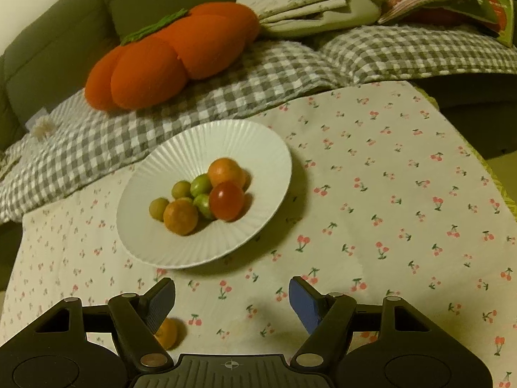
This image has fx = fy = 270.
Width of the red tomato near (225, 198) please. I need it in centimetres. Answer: 4
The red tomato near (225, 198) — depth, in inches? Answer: 10
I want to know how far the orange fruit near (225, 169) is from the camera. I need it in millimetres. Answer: 283
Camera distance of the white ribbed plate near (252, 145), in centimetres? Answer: 32
